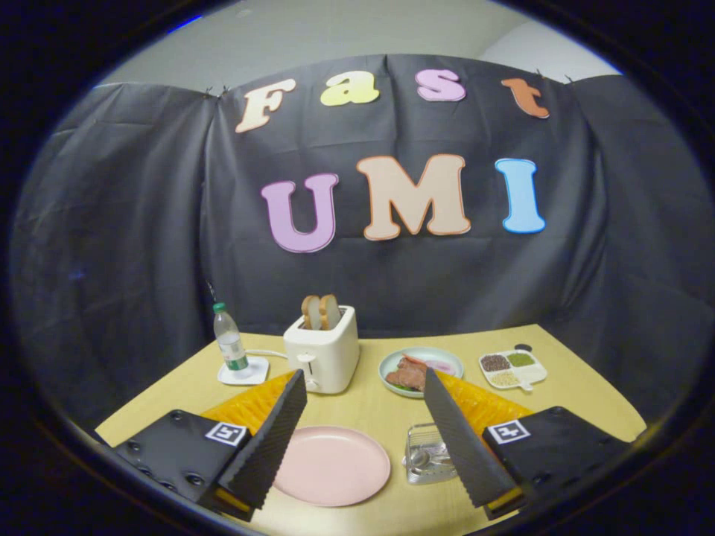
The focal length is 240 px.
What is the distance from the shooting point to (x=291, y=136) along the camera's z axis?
0.741 meters

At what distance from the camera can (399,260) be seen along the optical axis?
2.438 feet

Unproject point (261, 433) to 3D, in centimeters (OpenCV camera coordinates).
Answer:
(-3.9, 7.2, 6.7)

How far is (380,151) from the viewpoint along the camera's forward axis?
2.279 feet

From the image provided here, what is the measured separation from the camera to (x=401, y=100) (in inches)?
25.35

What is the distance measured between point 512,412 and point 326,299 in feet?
1.595

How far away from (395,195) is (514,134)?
518 millimetres

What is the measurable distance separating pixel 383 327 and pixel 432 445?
1.743ft

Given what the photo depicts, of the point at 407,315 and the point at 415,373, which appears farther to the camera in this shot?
the point at 407,315

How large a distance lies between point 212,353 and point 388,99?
1139 millimetres

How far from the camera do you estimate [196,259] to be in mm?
889

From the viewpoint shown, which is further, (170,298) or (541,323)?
(170,298)

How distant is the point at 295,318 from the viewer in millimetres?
850

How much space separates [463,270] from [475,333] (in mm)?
231

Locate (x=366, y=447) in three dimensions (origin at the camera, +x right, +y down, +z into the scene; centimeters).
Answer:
(0.8, 33.8, 29.7)

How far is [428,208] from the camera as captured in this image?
70.3 centimetres

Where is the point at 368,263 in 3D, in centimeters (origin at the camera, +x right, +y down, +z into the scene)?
(3.4, -1.5, 76.5)

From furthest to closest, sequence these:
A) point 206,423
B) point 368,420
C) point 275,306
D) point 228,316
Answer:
point 275,306
point 228,316
point 368,420
point 206,423

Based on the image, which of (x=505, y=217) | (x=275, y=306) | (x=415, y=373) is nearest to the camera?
(x=415, y=373)

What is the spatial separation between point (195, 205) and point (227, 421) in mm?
1076

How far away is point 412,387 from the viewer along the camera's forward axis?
17.42 inches

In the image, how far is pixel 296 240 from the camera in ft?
2.629
